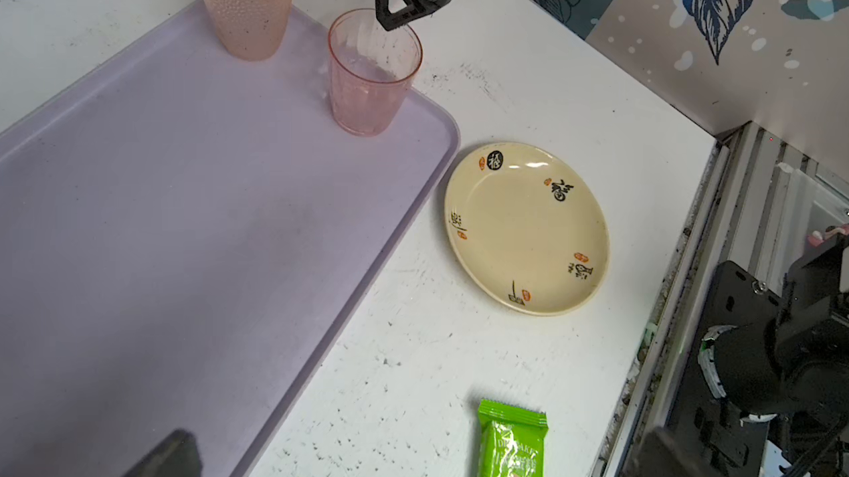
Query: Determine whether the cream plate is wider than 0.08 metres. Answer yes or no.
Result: Yes.
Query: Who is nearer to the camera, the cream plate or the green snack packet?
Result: The green snack packet.
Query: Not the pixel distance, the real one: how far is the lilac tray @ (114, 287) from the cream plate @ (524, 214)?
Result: 0.318 metres.
